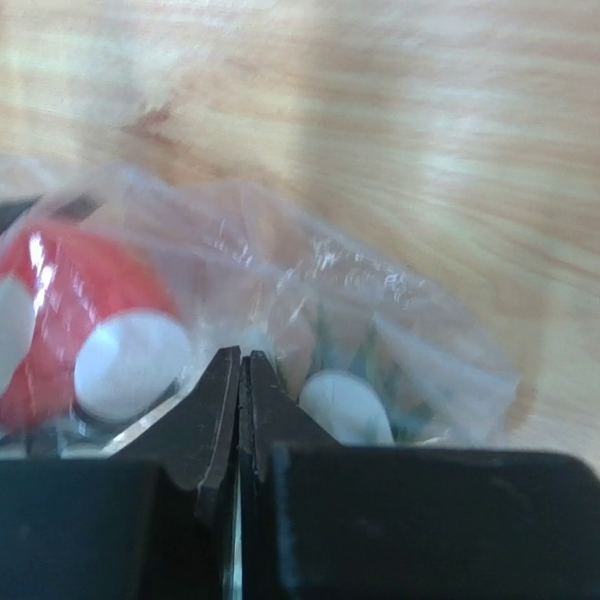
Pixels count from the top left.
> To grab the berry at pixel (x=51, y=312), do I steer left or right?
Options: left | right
left
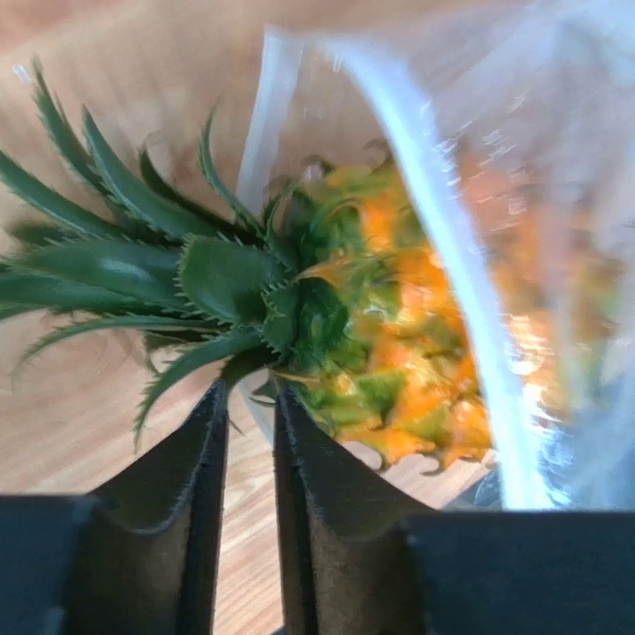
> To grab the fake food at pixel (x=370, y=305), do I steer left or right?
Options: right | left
right
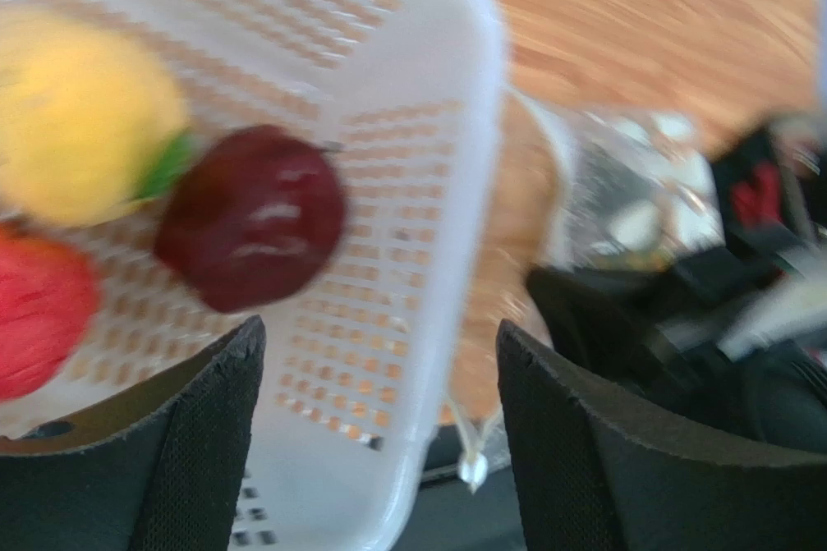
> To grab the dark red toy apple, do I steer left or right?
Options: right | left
left
